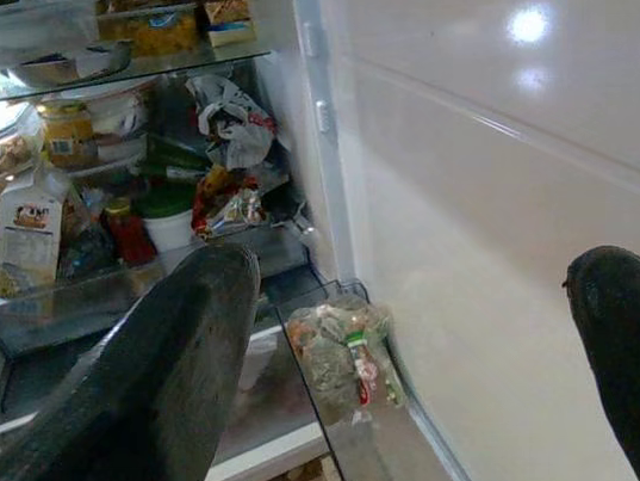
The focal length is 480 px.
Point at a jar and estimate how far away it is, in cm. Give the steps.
Location: (70, 145)
Edge pixels: (61, 100), (76, 168)
Size in pixels = √((76 − 61)² + (168 − 100)²) = 70 px
Physical size ≈ 9.0 cm
Depth = focal length × physical size / size in pixels = 480 × 9.0 / 70 = 61.7 cm
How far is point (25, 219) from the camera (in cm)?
59.8
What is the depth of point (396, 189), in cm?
41.5
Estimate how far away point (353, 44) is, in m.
0.41
